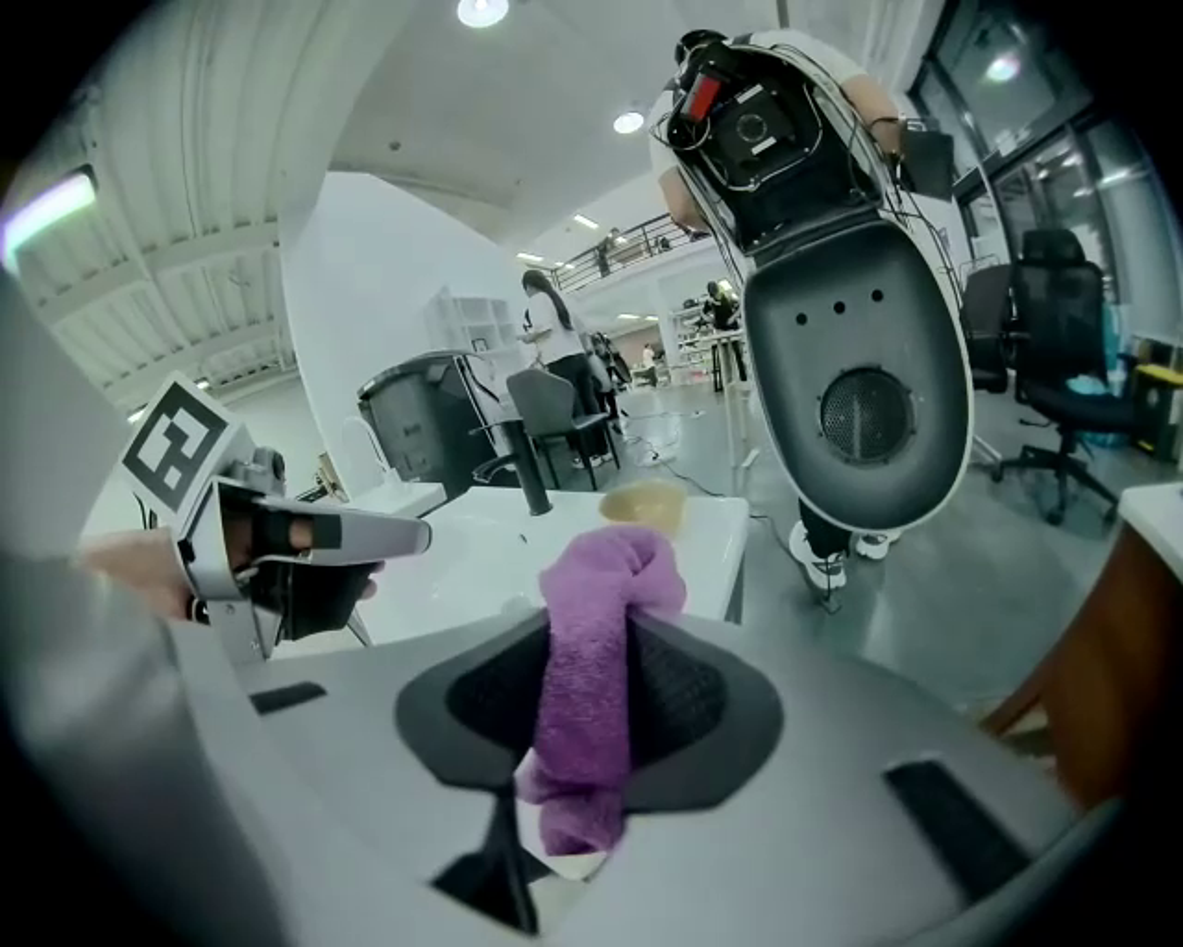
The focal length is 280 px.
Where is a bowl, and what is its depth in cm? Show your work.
Location: (646, 502)
Edge pixels: (606, 493), (684, 514)
Size in the image = sqrt((684 - 606)^2 + (514 - 493)^2) = 81 px
Real size ≈ 11.0 cm
Distance = focal length * real size / size in the image = 280 * 11.0 / 81 = 38.0 cm
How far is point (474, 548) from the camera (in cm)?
44.0
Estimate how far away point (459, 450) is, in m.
1.330
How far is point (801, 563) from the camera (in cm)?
72.1
